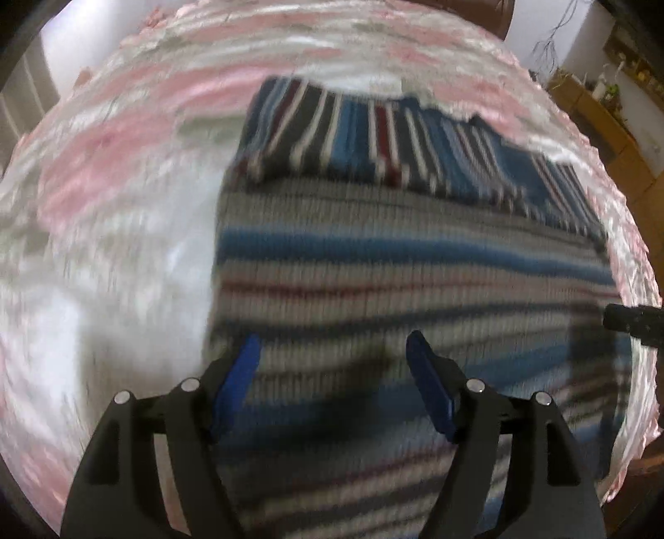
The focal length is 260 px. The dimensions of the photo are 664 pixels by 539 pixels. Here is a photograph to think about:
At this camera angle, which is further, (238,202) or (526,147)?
(526,147)

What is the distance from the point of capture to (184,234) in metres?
0.146

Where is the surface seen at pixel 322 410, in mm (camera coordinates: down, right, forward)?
(69, -6, 115)

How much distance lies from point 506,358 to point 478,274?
0.066 meters

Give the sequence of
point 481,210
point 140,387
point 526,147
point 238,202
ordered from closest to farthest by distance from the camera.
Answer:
point 140,387, point 238,202, point 481,210, point 526,147

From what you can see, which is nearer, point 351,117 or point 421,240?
point 421,240

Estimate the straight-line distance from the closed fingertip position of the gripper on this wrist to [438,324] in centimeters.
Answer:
6.5

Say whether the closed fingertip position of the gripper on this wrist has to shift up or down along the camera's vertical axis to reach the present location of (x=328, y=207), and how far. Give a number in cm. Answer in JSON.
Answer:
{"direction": "up", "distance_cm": 7.9}

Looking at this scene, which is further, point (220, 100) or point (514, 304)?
point (220, 100)

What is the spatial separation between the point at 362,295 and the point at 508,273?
135 mm

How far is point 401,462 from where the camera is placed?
105 millimetres

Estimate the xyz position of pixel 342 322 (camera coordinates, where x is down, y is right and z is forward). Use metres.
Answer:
(0.026, 0.005, 0.133)

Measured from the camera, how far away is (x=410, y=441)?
109mm

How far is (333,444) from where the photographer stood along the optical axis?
4.25 inches

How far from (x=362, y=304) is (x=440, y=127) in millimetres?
257

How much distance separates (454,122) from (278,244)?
308 mm

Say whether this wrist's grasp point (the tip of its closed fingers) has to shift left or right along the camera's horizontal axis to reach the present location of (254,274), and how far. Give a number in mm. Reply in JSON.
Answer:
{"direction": "left", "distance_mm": 43}

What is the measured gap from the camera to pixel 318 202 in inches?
6.72

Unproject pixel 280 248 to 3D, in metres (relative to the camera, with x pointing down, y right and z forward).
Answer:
(-0.015, -0.031, 0.148)

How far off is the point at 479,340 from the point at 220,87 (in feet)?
1.223

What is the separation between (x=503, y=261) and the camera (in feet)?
0.603

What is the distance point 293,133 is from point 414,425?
226mm

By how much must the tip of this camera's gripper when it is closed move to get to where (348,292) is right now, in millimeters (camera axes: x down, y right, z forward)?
(-24, 9, 12)

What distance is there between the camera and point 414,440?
0.110 meters

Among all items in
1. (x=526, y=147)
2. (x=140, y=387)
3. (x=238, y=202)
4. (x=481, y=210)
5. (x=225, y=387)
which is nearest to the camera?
(x=225, y=387)

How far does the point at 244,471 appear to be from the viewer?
0.094 m

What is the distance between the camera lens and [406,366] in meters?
0.129
